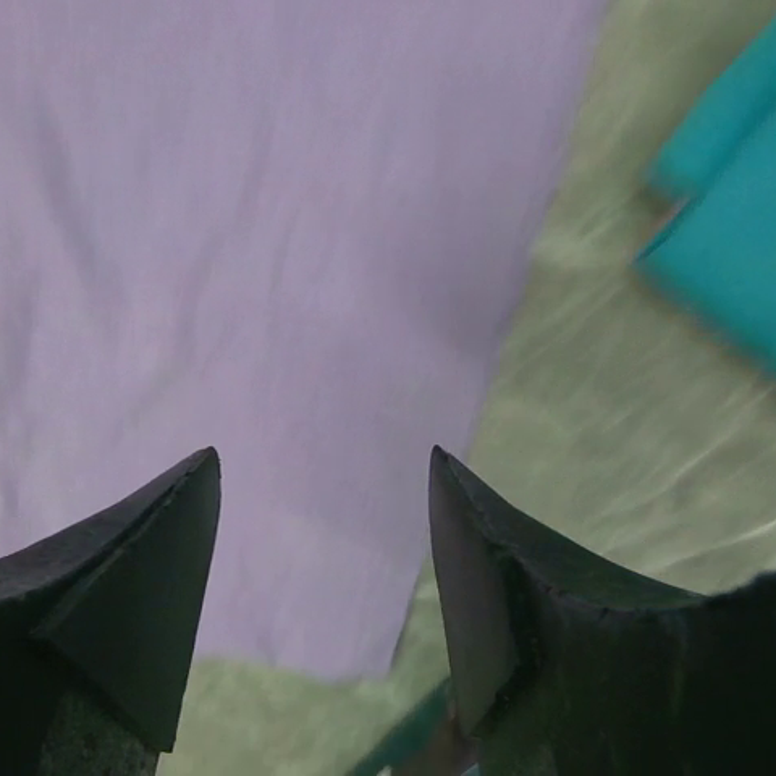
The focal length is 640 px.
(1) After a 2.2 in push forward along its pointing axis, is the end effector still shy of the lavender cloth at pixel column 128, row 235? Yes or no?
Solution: Yes.
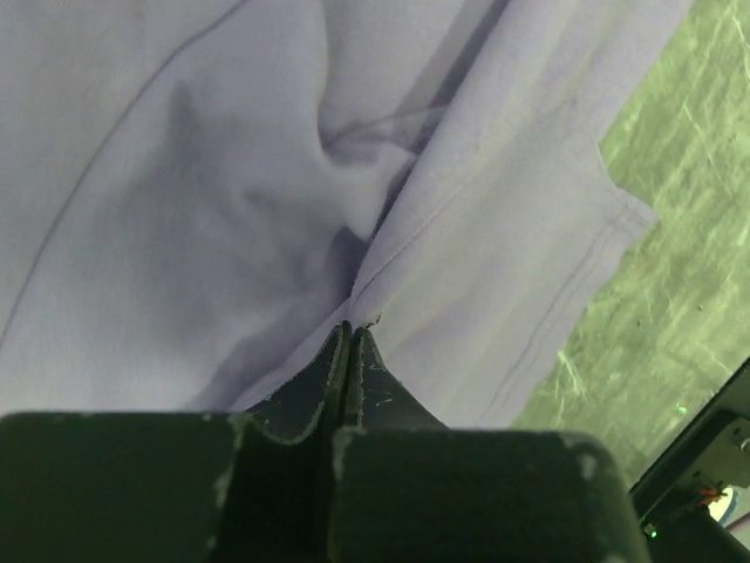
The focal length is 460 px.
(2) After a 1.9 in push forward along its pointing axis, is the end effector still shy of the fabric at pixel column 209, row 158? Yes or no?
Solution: No.
